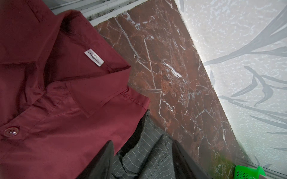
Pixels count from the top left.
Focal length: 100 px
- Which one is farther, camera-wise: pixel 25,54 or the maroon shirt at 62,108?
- the maroon shirt at 62,108
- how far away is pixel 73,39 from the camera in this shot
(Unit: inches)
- around 6.9 in
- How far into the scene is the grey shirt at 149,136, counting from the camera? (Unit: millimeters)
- around 226 mm
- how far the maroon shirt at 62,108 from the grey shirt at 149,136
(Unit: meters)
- around 0.171 m
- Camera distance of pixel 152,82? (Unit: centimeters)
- around 29.3 cm
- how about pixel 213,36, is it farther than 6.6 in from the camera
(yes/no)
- yes
